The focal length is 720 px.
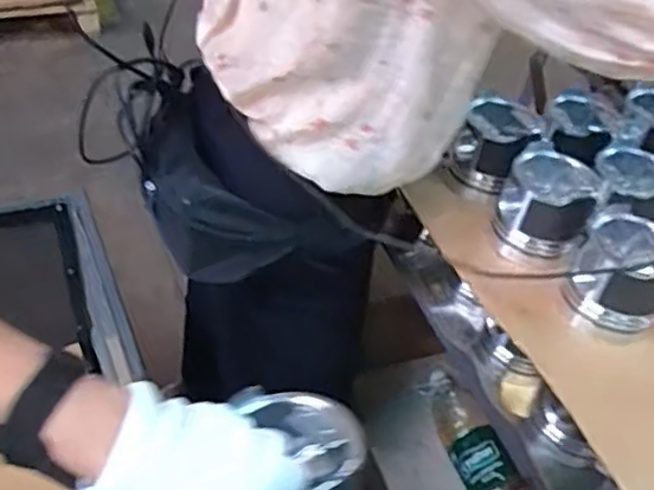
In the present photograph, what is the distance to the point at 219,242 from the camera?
807 millimetres

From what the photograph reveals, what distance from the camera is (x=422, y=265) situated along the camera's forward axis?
1024mm

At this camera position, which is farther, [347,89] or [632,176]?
[632,176]

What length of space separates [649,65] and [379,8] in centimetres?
22.3

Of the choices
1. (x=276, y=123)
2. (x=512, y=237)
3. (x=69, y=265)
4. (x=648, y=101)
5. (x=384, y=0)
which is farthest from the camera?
(x=69, y=265)

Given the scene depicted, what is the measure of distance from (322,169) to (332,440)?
1.132 feet

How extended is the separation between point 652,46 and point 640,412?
1.132ft

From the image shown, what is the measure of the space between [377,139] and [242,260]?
22.0 centimetres

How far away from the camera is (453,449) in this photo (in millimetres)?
1210

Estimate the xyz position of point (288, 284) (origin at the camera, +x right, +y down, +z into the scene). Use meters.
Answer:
(-0.048, 0.049, 0.880)

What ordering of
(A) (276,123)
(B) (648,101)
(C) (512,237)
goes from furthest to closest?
(B) (648,101) > (C) (512,237) > (A) (276,123)

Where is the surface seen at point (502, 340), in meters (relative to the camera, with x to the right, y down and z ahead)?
(0.205, 0.112, 0.853)

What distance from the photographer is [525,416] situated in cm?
82.4

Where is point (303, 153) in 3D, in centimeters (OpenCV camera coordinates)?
(-2.5, -9.5, 75.3)

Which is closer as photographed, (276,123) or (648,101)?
(276,123)

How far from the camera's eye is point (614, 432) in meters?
0.669

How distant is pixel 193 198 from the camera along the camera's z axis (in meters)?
0.798

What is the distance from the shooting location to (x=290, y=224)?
0.797 metres

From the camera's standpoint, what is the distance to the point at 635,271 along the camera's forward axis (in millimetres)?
705

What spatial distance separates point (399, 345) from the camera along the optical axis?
4.472 feet

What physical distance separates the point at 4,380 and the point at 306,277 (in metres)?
0.531

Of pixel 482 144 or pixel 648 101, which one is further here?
pixel 648 101
